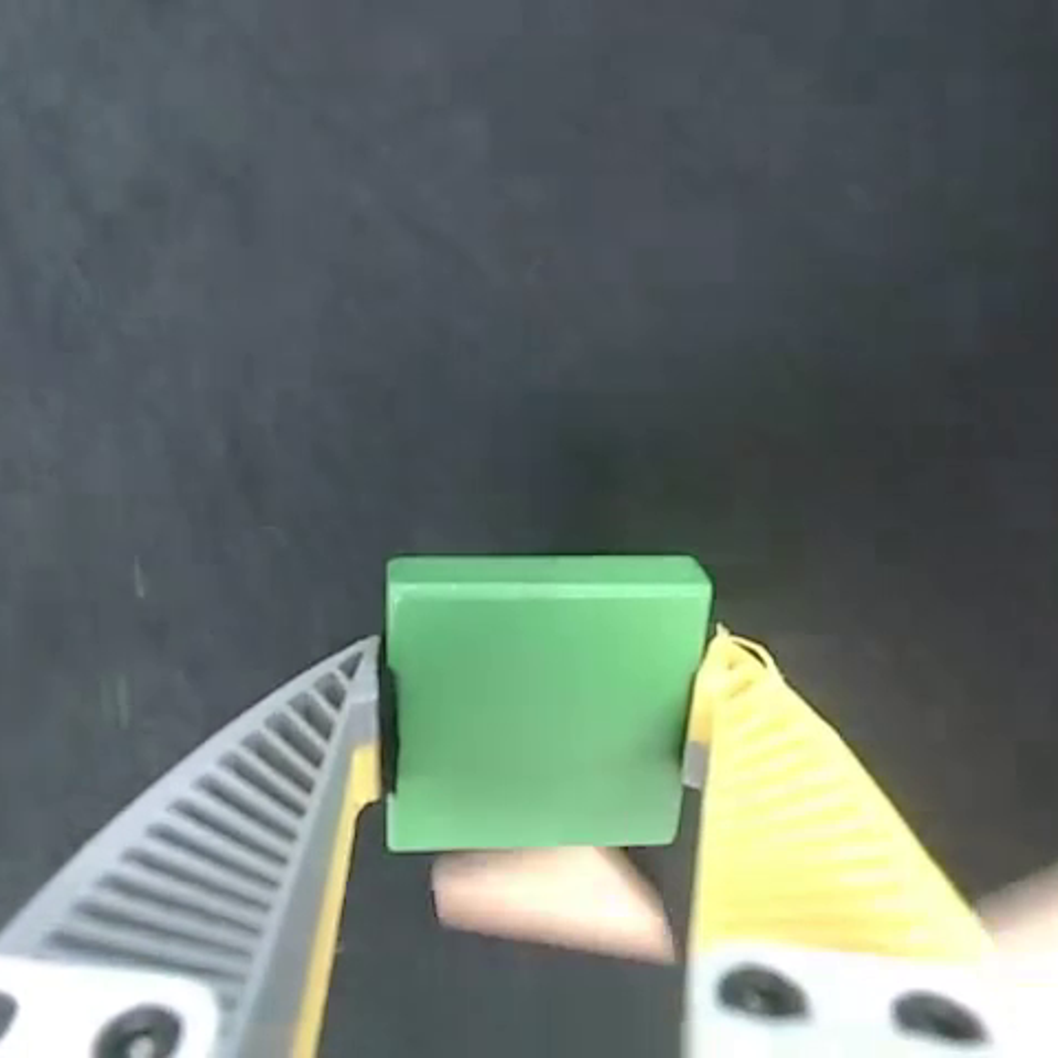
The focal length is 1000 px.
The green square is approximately 3.6 centimetres in width.
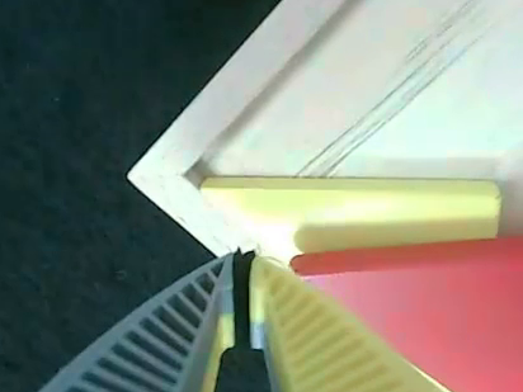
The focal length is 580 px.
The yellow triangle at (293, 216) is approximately 1.7 centimetres in width.
